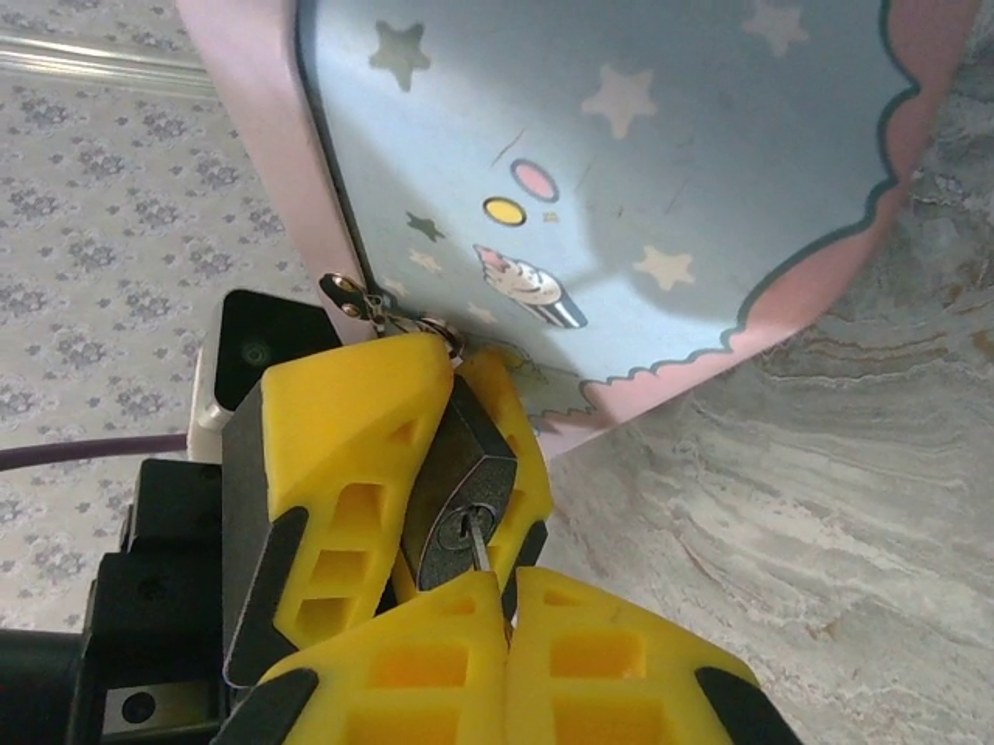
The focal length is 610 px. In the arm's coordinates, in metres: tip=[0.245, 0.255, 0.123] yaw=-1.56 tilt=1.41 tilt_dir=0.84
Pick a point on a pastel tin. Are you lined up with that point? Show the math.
Pastel tin: at (653, 187)
Going straight down, the gripper lands: right of the image
Offset right in the image: about 0.046 m, ignoring height (the point only appears left of the landing spot because of the viewpoint)
Offset up in the image: about 0.044 m
Image right, in the arm's axes = (cos(yaw), sin(yaw)) = (cos(-1.56), sin(-1.56)) = (0.011, -1.000)
Image up, in the arm's axes = (-sin(yaw), cos(yaw)) = (1.000, 0.011)
Move = offset right * image right + offset up * image up = 0.046 * (0.011, -1.000) + 0.044 * (1.000, 0.011) = (0.045, -0.046) m
Target = tip + move = (0.245, 0.255) + (0.045, -0.046) = (0.290, 0.209) m
Length of the move = sqrt(0.045^2 + (-0.046)^2) = 0.064 m
Lined up (within 0.02 m)? 0.064 >= 0.02, so no
